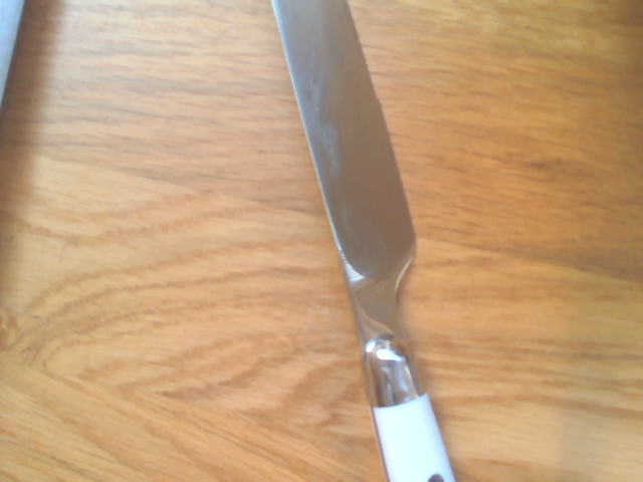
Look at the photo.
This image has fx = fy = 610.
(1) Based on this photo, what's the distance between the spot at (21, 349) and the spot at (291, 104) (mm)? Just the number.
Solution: 96
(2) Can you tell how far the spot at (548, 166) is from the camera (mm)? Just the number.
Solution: 153
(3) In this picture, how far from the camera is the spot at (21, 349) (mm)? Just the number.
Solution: 162
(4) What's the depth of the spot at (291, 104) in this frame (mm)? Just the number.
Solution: 161
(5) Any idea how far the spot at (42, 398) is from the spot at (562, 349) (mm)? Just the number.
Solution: 133
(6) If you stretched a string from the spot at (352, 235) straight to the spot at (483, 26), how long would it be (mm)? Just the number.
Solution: 62
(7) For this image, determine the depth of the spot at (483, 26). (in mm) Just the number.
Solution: 155
